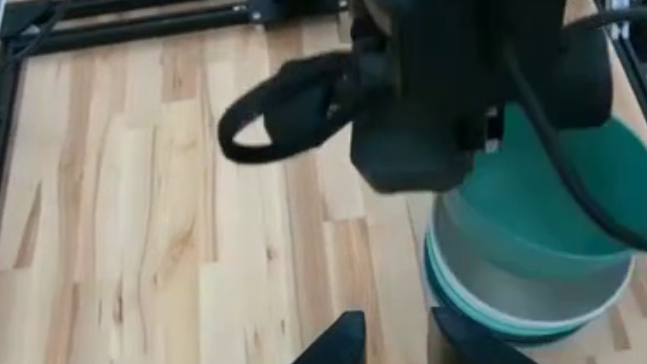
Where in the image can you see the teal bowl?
(564, 198)

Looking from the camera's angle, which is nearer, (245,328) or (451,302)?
(451,302)

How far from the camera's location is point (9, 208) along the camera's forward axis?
24.99 inches

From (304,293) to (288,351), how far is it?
0.192 ft

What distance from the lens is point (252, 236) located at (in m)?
0.588

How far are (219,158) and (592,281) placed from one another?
1.365 feet

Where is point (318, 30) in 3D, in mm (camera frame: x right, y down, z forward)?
(-6, -189, 727)

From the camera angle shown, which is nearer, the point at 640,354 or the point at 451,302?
the point at 451,302

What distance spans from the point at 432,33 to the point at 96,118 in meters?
0.589

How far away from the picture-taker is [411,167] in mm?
263

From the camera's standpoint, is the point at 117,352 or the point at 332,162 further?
the point at 332,162

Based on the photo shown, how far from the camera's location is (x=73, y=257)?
59.5 cm

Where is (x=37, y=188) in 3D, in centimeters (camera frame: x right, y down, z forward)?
(-32.4, 0.8, 64.6)

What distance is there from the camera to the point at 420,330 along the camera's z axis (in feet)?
1.700

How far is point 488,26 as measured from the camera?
0.623 feet

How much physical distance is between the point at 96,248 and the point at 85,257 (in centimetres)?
1.4

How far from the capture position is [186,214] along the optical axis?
610 millimetres

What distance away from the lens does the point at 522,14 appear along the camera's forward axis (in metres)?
0.188
